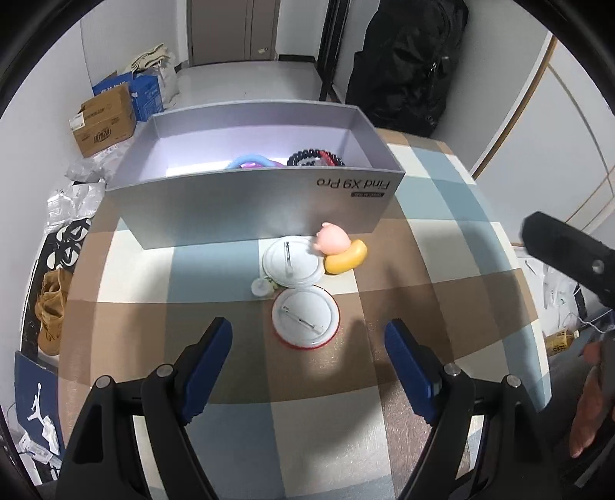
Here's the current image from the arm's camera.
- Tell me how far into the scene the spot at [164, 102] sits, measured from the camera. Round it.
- 97 centimetres or so.
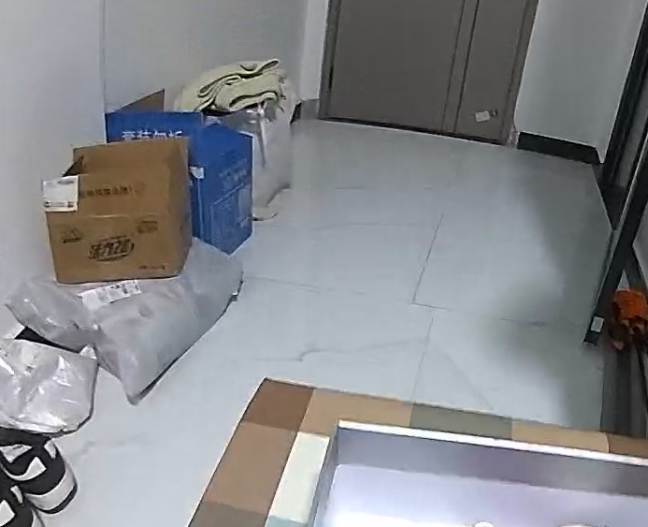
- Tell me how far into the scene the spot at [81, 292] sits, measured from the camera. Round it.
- 104 centimetres or so.
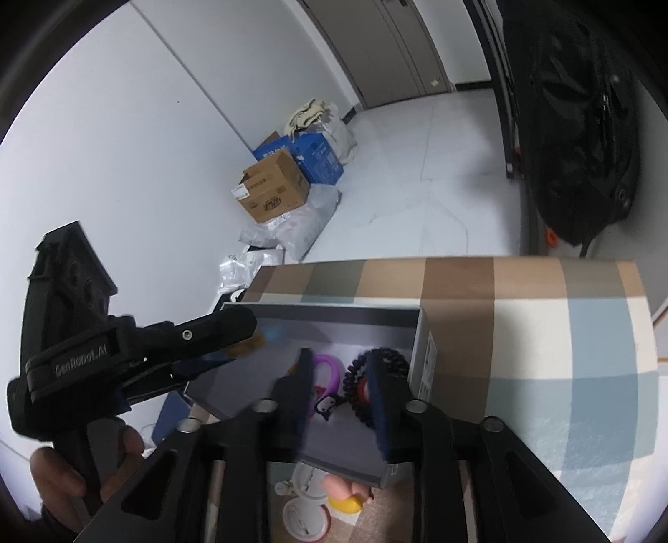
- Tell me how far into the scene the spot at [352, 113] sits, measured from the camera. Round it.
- 197 centimetres or so.
